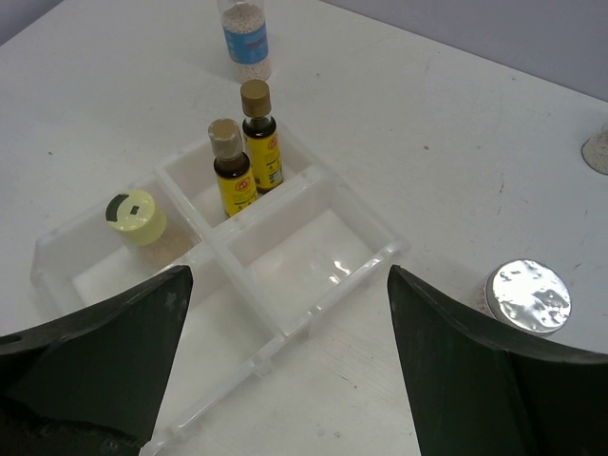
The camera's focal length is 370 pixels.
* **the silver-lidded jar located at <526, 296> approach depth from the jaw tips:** 0.053 metres
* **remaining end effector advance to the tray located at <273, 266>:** 0.165 metres
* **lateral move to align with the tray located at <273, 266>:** Left: 0.031 metres
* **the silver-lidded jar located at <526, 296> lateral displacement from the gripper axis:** Right: 0.168 metres
